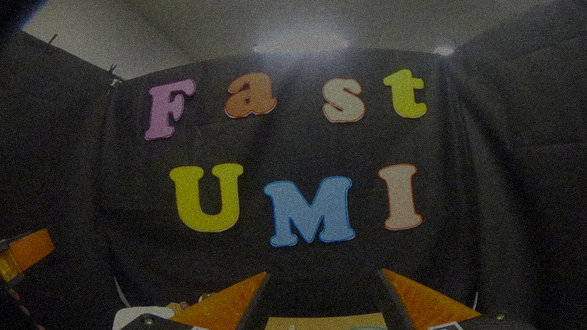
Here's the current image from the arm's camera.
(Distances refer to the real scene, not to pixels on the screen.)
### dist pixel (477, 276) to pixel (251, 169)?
106.3 cm

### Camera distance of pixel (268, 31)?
245.7 cm

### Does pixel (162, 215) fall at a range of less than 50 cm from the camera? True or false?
false

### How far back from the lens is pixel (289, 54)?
100.8 cm

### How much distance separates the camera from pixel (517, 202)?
53.3 cm

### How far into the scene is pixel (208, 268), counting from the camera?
80.7 cm

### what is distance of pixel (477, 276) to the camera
64.6 cm

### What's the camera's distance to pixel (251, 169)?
88.8 cm

